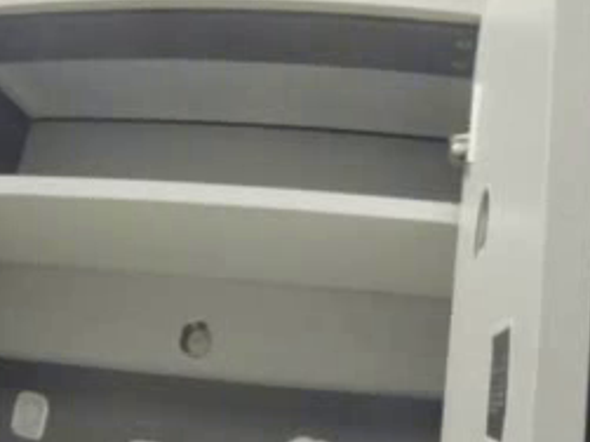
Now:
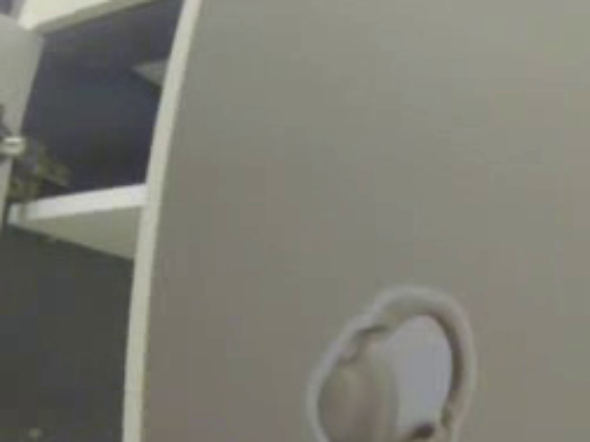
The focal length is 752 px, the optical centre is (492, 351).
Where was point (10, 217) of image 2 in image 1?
out of view
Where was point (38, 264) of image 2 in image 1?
out of view
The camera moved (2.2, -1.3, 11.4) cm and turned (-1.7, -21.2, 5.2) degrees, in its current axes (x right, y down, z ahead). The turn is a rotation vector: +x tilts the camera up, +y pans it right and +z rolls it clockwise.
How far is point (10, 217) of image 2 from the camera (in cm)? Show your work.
In image 1: out of view, so can't triangulate
Estimated depth ≈ 43.6 cm
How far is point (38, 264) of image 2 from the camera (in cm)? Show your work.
In image 1: out of view, so can't triangulate
Estimated depth ≈ 46.8 cm
